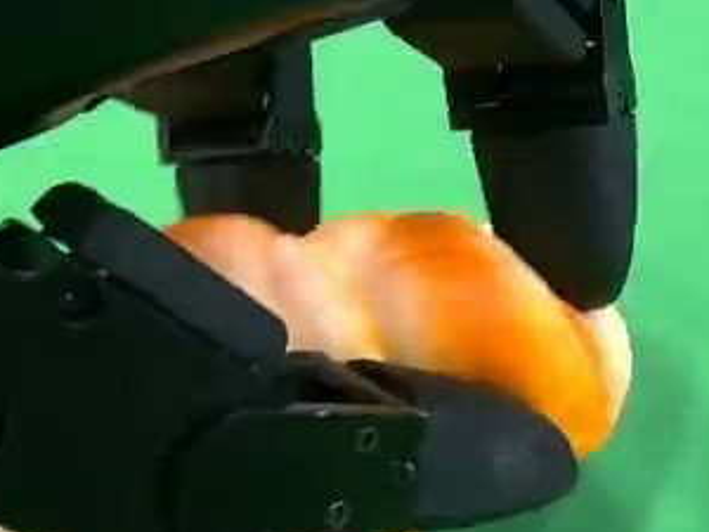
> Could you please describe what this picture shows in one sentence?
A black robotic hand is gripping a golden-brown bread roll in front of a plain green background.
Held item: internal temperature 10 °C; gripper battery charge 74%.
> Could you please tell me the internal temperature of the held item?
10 °C
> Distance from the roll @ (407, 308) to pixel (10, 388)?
I get 5.8 cm.
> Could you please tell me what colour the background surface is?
Bright green
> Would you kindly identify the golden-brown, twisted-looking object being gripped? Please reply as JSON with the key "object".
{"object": "bread roll"}
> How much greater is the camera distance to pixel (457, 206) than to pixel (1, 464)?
About 18.0 cm.
